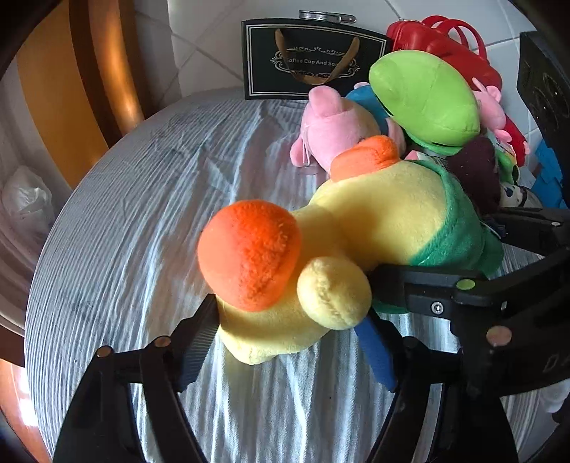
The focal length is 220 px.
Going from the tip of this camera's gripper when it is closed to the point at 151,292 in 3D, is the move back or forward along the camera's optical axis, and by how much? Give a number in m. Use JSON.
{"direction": "forward", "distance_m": 0.033}

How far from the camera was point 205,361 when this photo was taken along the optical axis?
0.447 ft

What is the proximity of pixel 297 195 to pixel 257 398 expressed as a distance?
0.624 ft

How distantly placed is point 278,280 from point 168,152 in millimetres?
303

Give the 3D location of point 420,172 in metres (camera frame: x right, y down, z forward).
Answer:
(0.073, -0.037, 0.097)

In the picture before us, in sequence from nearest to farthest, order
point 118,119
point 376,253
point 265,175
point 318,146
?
point 376,253, point 318,146, point 265,175, point 118,119

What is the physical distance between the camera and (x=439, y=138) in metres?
0.165

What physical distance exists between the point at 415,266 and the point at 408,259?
0.033 ft

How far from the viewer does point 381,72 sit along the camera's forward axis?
150 millimetres

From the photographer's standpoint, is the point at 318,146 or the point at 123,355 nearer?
the point at 123,355

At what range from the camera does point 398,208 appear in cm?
9.3

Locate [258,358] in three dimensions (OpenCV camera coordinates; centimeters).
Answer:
(-1.2, 5.6, 9.4)

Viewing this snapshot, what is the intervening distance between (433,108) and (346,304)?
19.8 centimetres

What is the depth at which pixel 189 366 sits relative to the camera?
6.6 cm

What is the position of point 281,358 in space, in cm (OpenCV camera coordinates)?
(-0.2, 8.4, 14.0)

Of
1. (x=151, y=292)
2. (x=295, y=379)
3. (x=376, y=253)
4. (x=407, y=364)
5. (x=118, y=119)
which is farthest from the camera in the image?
(x=118, y=119)

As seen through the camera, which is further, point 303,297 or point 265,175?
point 265,175

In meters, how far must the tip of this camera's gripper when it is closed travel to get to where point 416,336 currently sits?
0.120

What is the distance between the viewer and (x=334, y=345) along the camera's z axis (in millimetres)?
145

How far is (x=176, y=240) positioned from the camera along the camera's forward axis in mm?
193

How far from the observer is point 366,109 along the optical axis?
213 mm

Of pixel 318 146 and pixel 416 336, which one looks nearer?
pixel 416 336

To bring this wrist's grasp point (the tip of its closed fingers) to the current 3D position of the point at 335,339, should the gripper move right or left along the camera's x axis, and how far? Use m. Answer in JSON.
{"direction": "right", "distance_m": 0.039}

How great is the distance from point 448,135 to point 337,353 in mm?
223

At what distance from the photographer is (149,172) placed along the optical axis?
0.253m

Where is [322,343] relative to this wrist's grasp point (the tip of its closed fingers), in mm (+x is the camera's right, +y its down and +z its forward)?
(28, 40, 16)

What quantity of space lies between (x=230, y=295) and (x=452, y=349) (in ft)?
0.639
